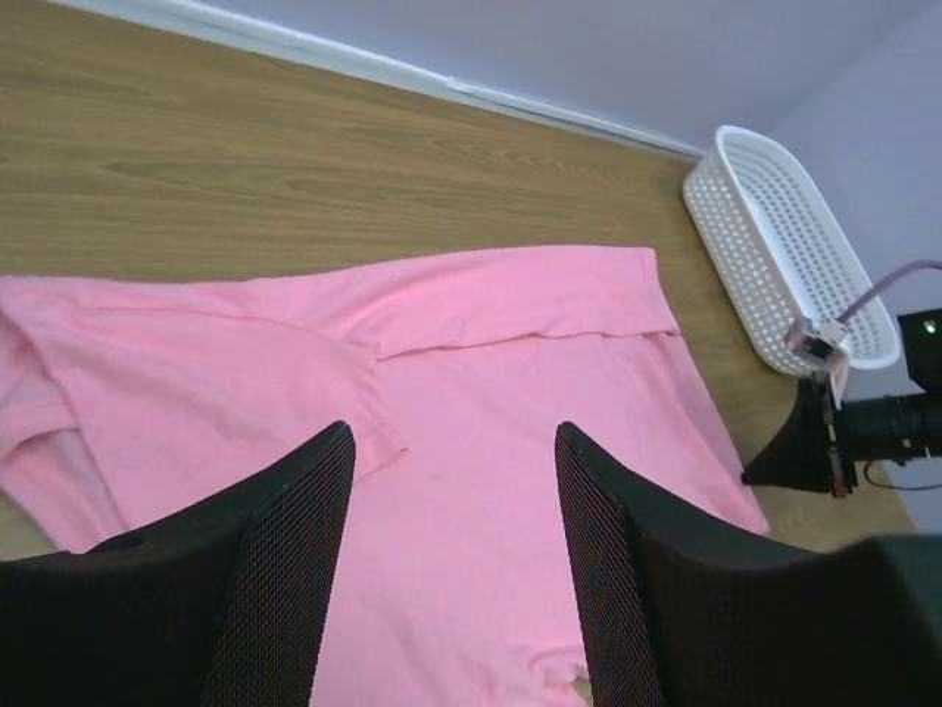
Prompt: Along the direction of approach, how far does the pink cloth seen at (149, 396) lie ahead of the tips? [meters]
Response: 0.113 m

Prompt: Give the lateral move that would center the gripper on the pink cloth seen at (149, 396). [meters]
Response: Left 0.184 m

